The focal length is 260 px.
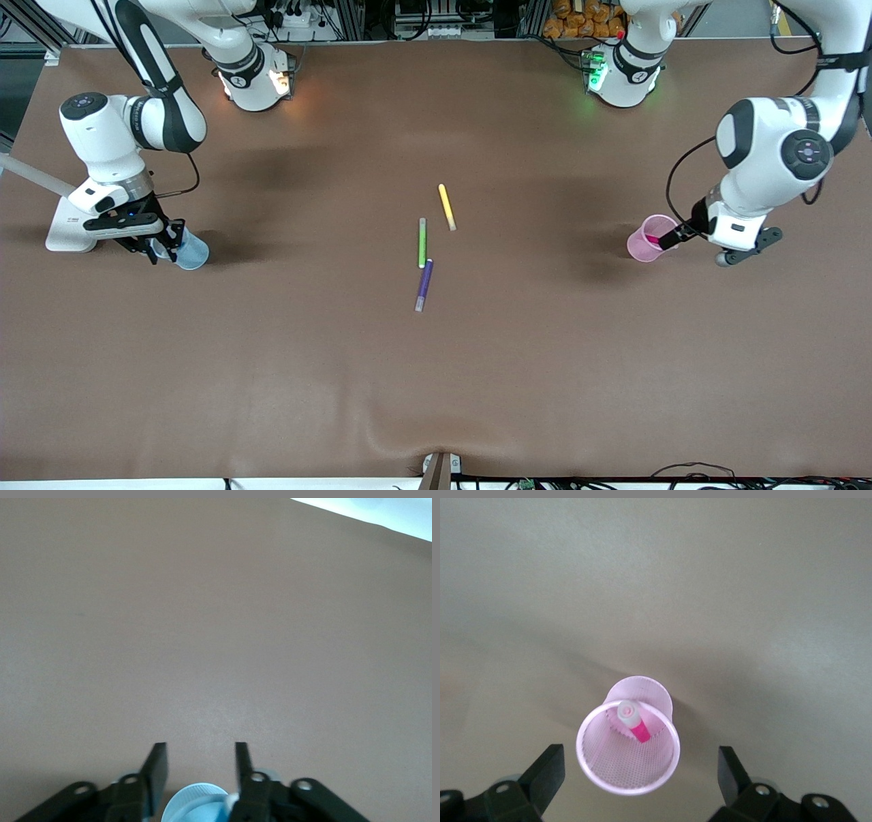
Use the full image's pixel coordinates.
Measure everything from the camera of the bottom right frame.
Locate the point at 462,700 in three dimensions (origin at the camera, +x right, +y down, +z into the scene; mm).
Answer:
(-243, 47, 323)

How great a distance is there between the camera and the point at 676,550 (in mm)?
283

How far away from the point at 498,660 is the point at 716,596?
0.267 metres

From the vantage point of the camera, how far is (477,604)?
0.981 ft

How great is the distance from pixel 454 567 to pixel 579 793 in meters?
0.313

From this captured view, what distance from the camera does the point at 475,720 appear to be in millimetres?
328

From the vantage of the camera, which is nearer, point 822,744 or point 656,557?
point 656,557

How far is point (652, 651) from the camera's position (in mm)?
306

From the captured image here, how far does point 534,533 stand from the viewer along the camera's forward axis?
11.11 inches

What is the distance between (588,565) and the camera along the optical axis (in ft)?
0.945

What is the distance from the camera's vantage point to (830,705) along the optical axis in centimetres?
31.4

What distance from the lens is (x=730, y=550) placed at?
282 millimetres

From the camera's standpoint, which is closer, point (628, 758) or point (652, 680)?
point (628, 758)

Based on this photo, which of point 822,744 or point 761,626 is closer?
point 761,626

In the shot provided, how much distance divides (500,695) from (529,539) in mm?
187

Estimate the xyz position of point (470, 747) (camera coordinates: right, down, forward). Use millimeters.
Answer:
(-244, 111, 336)

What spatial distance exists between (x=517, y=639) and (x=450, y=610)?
0.083 m
